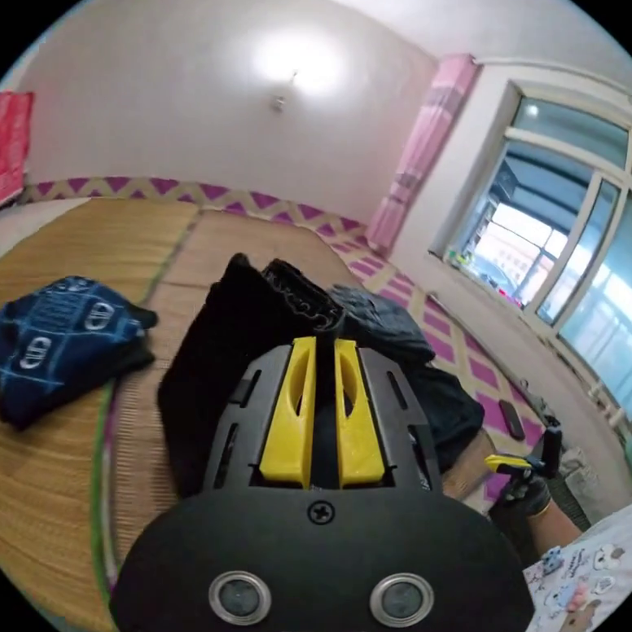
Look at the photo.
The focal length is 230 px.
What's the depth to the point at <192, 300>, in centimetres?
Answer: 65.7
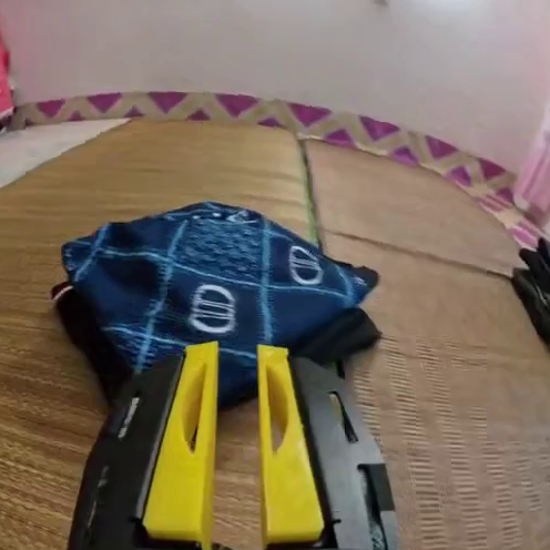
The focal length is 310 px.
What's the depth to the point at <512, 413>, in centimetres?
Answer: 41.7
